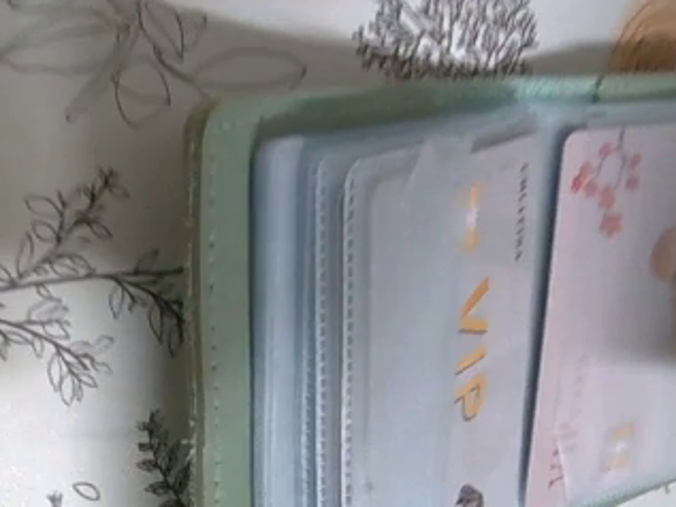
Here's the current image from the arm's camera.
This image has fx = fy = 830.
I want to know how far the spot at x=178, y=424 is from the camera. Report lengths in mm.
Around 136 millimetres
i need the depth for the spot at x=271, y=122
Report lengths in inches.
Around 4.5 inches
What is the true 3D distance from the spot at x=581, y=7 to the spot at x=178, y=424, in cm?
Around 11.7 centimetres
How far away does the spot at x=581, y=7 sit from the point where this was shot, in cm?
Around 17.7 centimetres
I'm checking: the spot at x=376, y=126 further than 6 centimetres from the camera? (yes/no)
Yes
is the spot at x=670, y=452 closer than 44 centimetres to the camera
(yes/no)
Yes
